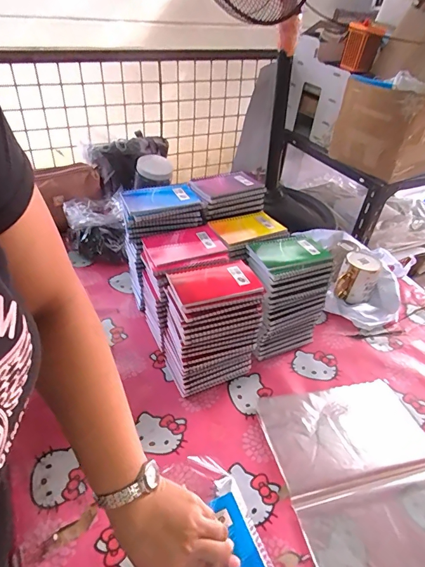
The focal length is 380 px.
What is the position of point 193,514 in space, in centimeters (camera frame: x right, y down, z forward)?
(-1.9, 23.9, 39.4)

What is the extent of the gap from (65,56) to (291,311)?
868 millimetres

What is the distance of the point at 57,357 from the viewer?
35.9 cm

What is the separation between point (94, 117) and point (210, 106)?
355mm

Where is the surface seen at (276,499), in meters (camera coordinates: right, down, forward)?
(0.088, 0.297, 0.524)

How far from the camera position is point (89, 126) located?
106.2 centimetres

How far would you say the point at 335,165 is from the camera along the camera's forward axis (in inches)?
42.88

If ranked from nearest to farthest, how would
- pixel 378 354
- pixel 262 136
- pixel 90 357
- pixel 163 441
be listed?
pixel 90 357 → pixel 163 441 → pixel 378 354 → pixel 262 136

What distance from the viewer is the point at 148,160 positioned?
39.60 inches

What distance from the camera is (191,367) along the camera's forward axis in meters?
0.61

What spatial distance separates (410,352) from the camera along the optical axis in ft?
2.47

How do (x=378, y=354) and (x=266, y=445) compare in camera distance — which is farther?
(x=378, y=354)

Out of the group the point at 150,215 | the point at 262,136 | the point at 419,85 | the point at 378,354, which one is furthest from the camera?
the point at 262,136

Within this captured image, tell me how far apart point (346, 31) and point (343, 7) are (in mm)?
1673

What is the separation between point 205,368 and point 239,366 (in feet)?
0.26

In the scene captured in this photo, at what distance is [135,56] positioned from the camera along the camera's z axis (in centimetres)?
102.7

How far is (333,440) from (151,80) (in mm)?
1007

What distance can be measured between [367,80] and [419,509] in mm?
922

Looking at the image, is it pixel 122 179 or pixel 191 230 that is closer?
pixel 191 230

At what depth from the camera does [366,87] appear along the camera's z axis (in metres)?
0.93

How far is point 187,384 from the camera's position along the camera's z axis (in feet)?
2.09

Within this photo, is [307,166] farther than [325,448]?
Yes

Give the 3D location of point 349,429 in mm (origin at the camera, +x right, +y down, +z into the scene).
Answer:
(219, 234, 611)
